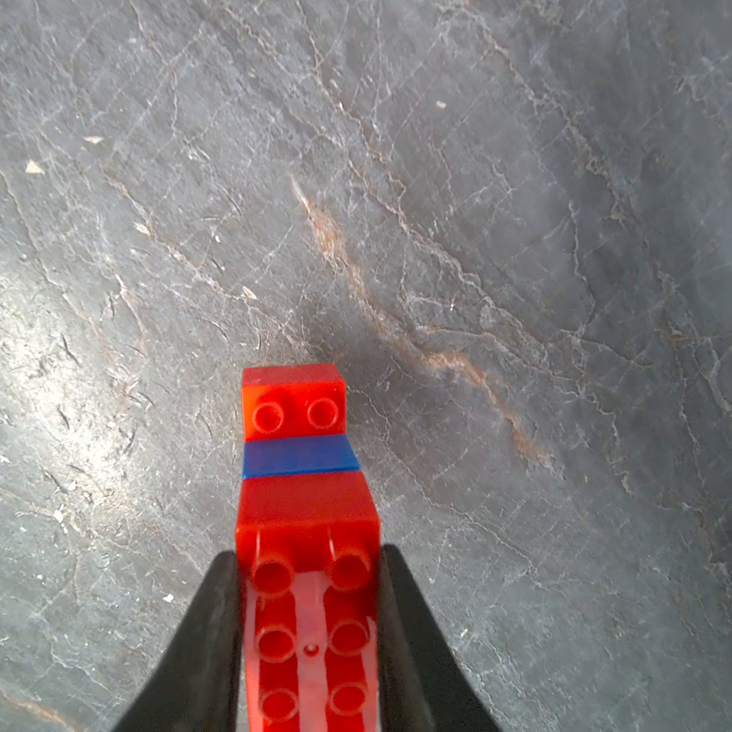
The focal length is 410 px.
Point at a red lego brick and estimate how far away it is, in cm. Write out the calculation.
Position in the image: (292, 398)
Edge pixels: (242, 405), (345, 398)
Size in the image = √((345 − 242)² + (405 − 398)²) = 103 px
Actual size ≈ 3.1 cm
Distance = focal length × actual size ÷ size in the image = 410 × 3.1 ÷ 103 = 12.3 cm
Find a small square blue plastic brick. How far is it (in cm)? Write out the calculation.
Position in the image: (296, 455)
Edge pixels: (243, 459), (352, 451)
Size in the image = √((352 − 243)² + (459 − 451)²) = 109 px
Actual size ≈ 3.0 cm
Distance = focal length × actual size ÷ size in the image = 410 × 3.0 ÷ 109 = 11.3 cm
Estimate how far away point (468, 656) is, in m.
0.23
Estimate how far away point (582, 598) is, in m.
0.23
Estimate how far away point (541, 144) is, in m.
0.17
